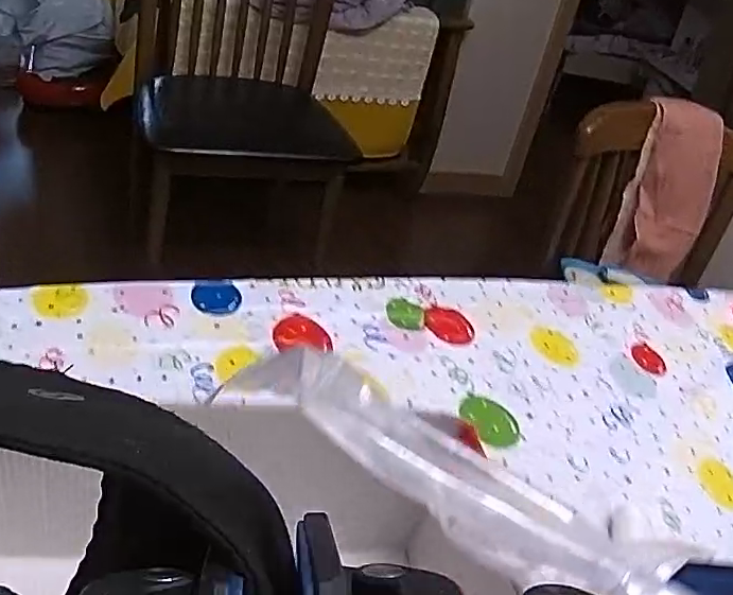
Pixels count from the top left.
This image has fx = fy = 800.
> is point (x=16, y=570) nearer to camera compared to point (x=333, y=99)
yes
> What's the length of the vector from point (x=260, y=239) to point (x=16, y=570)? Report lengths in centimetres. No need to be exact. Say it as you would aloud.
one hundred fifty-six centimetres
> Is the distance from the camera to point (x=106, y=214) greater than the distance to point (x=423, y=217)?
no
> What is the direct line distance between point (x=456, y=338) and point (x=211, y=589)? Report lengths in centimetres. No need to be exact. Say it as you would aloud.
fifty-two centimetres
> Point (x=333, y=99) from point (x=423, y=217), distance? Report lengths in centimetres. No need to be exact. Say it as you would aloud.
forty-five centimetres
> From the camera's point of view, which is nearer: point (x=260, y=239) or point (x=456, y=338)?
point (x=456, y=338)
